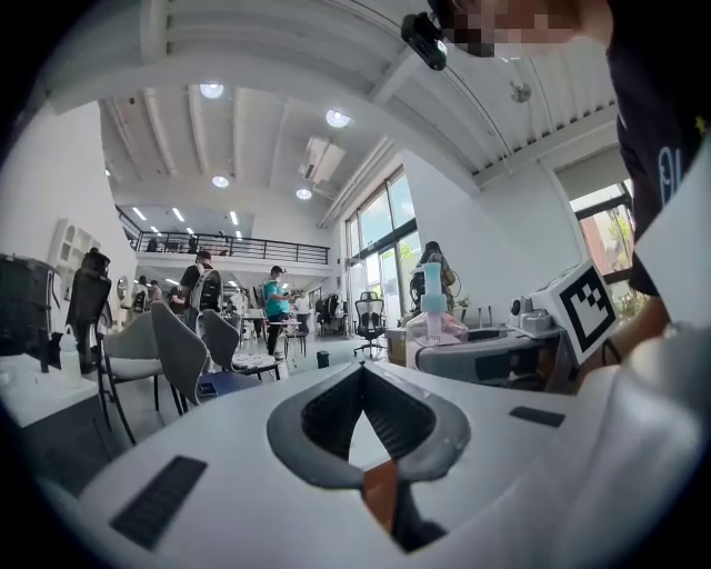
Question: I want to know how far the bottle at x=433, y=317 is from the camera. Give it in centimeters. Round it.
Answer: ~15 centimeters.

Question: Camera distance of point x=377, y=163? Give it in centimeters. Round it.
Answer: ~414 centimeters.

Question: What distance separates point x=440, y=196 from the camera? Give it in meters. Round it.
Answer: ~2.61 meters.

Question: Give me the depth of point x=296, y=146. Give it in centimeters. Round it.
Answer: ~420 centimeters.

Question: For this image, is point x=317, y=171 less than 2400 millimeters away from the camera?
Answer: No.

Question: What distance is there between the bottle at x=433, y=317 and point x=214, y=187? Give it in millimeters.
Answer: ~8125 millimeters.

